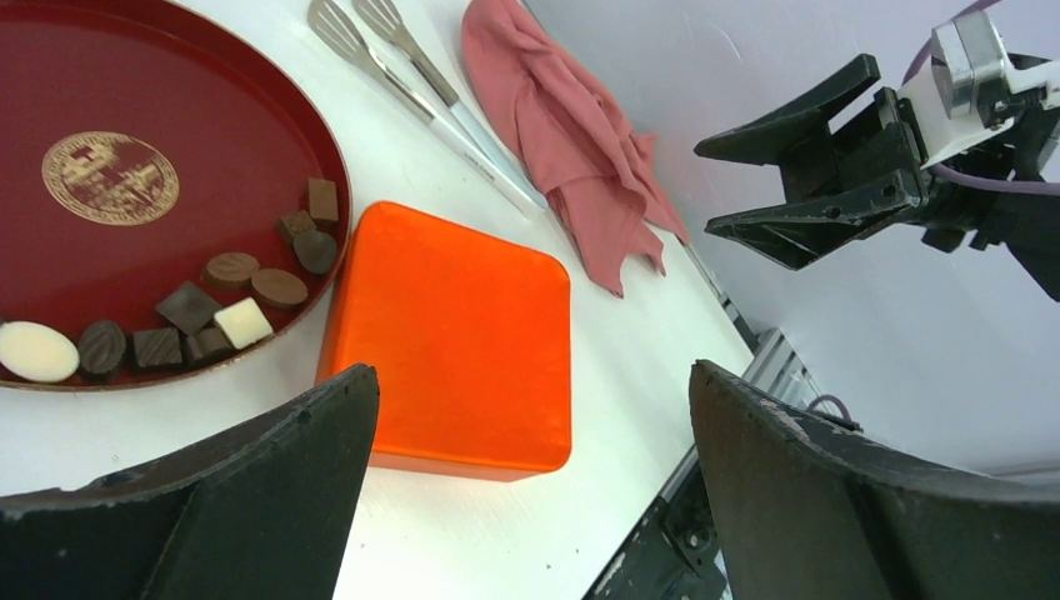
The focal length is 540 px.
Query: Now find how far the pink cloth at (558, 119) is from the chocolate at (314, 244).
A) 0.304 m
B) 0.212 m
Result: A) 0.304 m
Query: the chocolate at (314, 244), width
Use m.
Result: 0.029 m.
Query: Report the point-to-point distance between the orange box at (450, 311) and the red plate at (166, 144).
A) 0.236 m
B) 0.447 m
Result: A) 0.236 m
